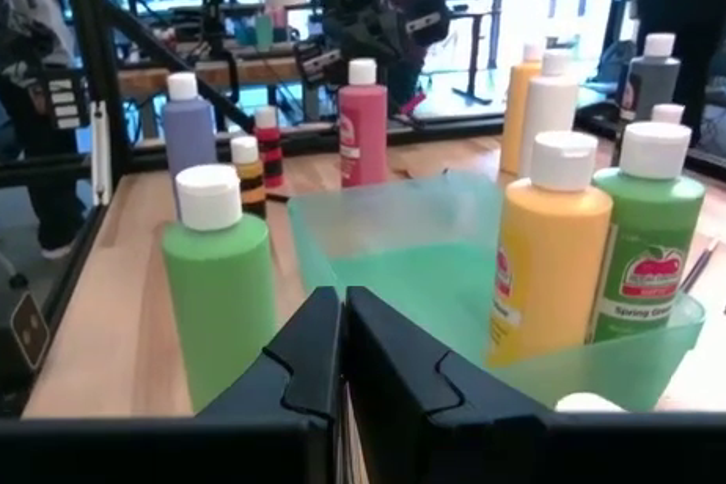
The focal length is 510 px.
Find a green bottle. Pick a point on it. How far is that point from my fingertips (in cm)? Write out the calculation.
Where the fingertips would meet: pixel (353, 311), depth ~ 10.9 cm
Green bottle: pixel (657, 197), depth ~ 24.2 cm
Ahead = object depth - fingertip depth = 24.2 - 10.9 = 13.3 cm
Right of the fingertips ~ 15.9 cm
Down from the fingertips ~ -3.2 cm
Distance = sqrt(ahead**2 + right**2 + down**2) = sqrt(13.3**2 + 15.9**2 + (-3.2)**2) = 21.0 cm
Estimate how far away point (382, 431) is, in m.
0.079
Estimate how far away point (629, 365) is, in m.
0.260
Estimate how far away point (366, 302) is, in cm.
9.6
